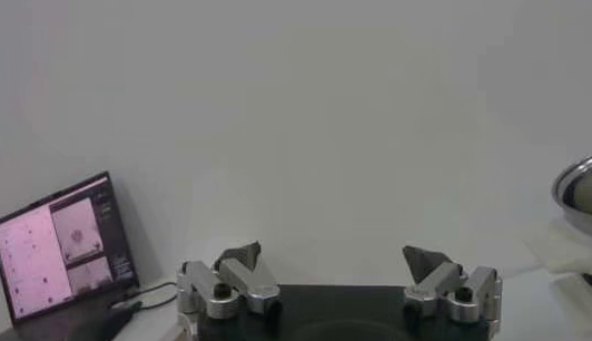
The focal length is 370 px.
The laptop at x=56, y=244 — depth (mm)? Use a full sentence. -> The distance between the lens and the laptop at x=56, y=244 is 856 mm.
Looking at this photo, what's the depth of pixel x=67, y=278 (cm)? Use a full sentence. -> The distance from the camera to pixel x=67, y=278 is 84.3 cm.
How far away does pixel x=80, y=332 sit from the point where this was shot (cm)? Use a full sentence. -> The depth of pixel x=80, y=332 is 52.6 cm.
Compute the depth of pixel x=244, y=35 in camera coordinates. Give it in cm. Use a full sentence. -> From the viewpoint of this photo, pixel x=244, y=35 is 69.5 cm away.
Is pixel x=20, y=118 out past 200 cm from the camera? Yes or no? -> no
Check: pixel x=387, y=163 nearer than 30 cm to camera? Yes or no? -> no
